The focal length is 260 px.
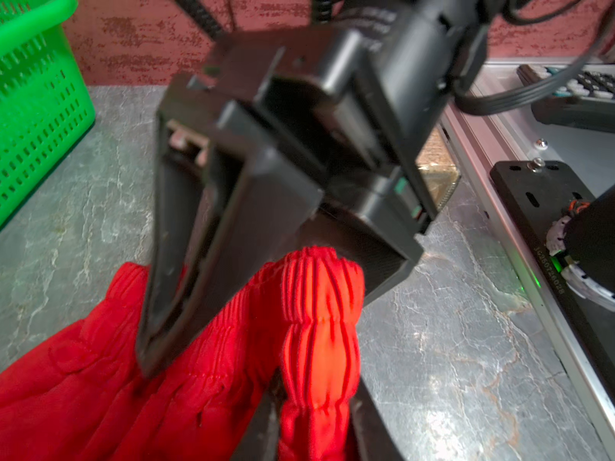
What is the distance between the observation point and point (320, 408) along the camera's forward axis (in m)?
0.07

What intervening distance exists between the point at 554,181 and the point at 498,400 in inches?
7.17

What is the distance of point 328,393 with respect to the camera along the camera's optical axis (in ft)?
0.22

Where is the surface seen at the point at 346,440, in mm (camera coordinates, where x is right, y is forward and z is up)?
(10, 68, -51)

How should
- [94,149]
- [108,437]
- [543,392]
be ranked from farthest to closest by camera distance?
[94,149], [543,392], [108,437]

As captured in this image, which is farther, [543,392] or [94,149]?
[94,149]

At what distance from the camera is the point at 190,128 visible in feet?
0.23

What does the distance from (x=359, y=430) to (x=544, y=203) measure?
0.23 m

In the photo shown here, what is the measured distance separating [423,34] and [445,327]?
0.15 metres

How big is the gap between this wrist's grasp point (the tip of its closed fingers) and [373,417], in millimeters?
31

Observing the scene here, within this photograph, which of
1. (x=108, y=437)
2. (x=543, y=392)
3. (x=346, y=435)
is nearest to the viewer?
(x=346, y=435)

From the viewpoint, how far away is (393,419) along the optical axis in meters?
0.14

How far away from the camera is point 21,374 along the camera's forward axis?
13.4 centimetres

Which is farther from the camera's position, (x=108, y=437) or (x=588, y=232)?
(x=588, y=232)

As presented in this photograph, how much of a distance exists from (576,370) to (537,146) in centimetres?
20.0

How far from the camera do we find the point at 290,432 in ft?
0.22

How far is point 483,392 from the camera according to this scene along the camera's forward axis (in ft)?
0.47

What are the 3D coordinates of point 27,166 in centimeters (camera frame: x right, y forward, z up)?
(-22.1, 21.1, 4.7)

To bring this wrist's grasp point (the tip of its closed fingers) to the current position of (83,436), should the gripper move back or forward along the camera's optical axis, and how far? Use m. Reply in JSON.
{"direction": "forward", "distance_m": 0.028}

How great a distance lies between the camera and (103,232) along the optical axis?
0.672ft

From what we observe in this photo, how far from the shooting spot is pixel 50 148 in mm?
228

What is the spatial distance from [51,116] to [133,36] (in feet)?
0.63

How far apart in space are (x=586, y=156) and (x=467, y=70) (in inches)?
11.22

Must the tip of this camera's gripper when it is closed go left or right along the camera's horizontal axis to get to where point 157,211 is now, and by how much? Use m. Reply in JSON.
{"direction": "left", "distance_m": 0.049}

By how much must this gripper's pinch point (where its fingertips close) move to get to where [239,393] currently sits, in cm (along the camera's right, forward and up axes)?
(-3.4, 3.0, -2.2)

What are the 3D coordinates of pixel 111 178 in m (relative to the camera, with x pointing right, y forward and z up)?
(-0.175, 0.237, 0.044)

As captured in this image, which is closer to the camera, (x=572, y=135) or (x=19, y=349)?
(x=19, y=349)
